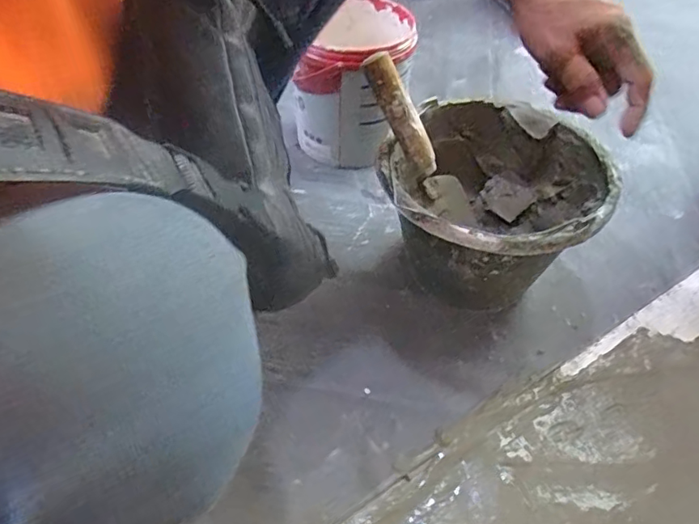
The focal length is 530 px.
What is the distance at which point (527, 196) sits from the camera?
65.0 cm

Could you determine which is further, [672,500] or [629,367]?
[629,367]

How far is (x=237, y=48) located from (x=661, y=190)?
0.803 meters

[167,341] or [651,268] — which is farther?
[651,268]

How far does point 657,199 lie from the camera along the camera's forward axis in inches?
32.72

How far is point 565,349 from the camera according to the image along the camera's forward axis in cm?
61.3

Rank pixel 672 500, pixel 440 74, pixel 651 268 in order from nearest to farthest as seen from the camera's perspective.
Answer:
pixel 672 500, pixel 651 268, pixel 440 74

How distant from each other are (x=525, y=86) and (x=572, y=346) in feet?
1.967

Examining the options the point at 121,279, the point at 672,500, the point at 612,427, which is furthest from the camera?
the point at 612,427

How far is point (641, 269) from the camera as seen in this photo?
72.0 centimetres

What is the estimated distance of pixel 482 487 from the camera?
507 millimetres

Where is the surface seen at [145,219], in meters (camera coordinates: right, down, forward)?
(-0.068, -0.014, 0.175)

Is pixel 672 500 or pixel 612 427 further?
pixel 612 427

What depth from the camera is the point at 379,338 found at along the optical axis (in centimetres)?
60.9

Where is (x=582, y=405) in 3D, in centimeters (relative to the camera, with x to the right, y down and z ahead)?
(25.0, 15.5, 56.8)

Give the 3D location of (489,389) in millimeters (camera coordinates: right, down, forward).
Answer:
(155, 140, 582)

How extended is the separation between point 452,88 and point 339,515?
2.785 ft

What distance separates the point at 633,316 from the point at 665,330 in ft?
0.125

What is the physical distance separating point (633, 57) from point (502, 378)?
346 mm

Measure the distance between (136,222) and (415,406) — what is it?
0.447 metres

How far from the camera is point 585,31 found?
1.540ft

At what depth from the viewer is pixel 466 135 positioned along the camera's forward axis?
0.696 metres

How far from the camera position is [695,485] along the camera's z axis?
0.509 m
